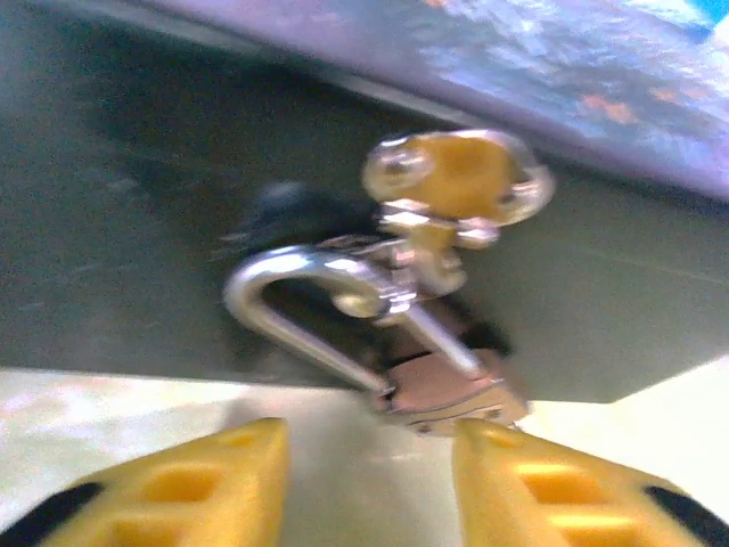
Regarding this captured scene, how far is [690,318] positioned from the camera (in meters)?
0.097

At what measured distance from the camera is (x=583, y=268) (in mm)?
78

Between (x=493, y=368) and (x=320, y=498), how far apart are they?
0.159 feet

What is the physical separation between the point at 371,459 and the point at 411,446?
0.48 inches

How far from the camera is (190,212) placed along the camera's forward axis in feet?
0.205

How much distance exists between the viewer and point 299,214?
63 mm

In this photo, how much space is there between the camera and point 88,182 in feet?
0.188

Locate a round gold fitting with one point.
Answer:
(456,177)

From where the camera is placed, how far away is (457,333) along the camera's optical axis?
9.1 cm

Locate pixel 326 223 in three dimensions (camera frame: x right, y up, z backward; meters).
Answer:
(-0.006, 0.007, -0.065)

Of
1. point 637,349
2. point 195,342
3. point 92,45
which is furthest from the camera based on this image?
point 637,349

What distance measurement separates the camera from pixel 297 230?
0.065 metres

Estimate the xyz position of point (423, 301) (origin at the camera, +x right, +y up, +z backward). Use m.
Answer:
(0.010, -0.005, -0.077)

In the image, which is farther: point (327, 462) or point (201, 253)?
point (327, 462)

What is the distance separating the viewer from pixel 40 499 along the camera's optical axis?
0.267ft

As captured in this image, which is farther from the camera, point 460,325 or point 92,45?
point 460,325

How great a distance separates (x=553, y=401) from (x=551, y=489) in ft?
0.249

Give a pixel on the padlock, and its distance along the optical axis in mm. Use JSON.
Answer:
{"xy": [444, 388], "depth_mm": 95}

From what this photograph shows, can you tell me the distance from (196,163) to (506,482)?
0.062 m
